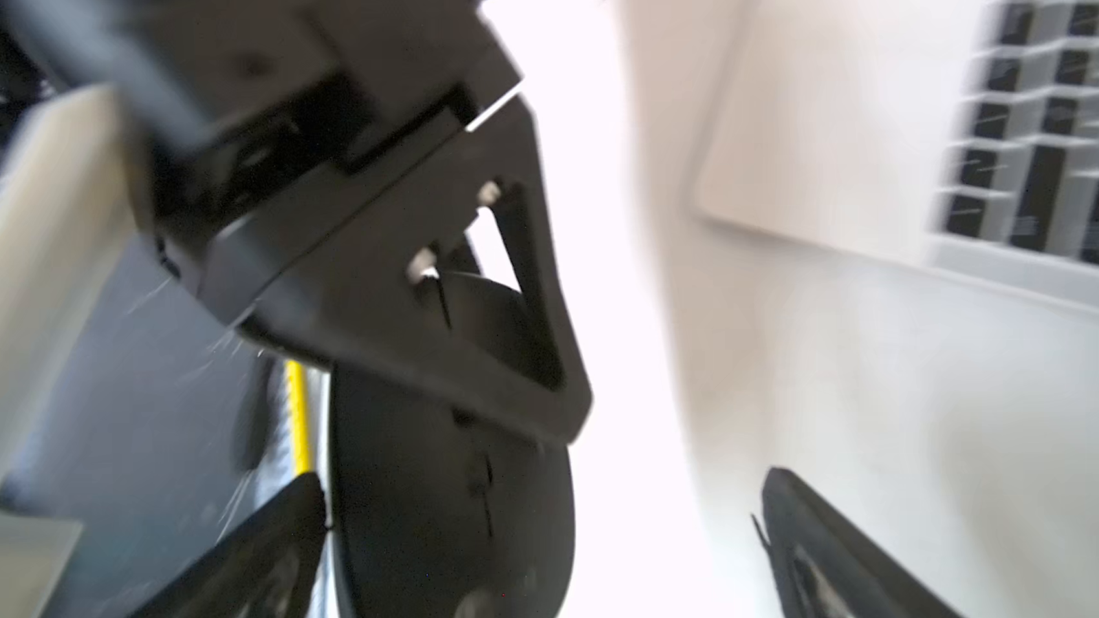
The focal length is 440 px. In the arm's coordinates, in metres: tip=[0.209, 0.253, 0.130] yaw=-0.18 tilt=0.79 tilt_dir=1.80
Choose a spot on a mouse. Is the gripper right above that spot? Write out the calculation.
Mouse: pixel (443, 512)
Where the gripper would land: (563, 484)
Offset right in the picture ~ -0.021 m
Offset up in the picture ~ -0.002 m
Picture right, in the arm's axes = (cos(yaw), sin(yaw)) = (cos(-0.18), sin(-0.18)) = (0.984, -0.179)
Picture up, in the arm's axes = (-sin(yaw), cos(yaw)) = (0.179, 0.984)
Move = offset right * picture right + offset up * picture up = -0.021 * (0.984, -0.179) + (-0.002) * (0.179, 0.984) = (-0.021, 0.002) m
Target = tip + move = (0.209, 0.253) + (-0.021, 0.002) = (0.188, 0.255) m
Length of the move = sqrt((-0.021)**2 + 0.002**2) = 0.021 m
Lined up (within 0.02 m)? 0.021 >= 0.02, so no
